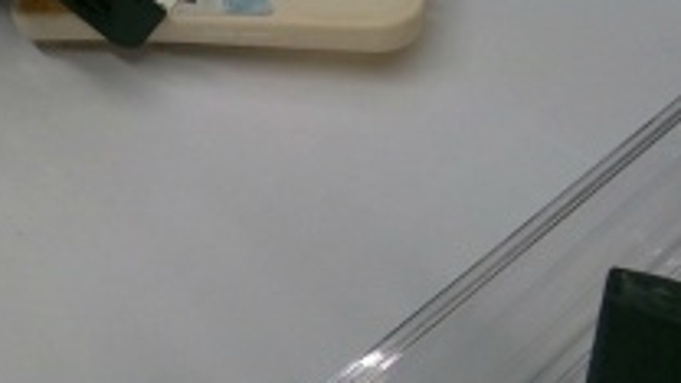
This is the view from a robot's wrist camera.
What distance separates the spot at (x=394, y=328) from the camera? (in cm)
19.8 centimetres
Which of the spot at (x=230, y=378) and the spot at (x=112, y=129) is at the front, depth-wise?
The spot at (x=230, y=378)
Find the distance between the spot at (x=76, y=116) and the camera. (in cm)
26.6 centimetres
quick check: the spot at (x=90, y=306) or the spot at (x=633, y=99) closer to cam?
The spot at (x=90, y=306)
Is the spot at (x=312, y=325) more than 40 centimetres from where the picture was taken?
Nope
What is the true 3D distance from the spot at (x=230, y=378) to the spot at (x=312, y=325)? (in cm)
2.8 centimetres
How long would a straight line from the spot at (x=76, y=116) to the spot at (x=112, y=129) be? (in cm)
1.9 centimetres
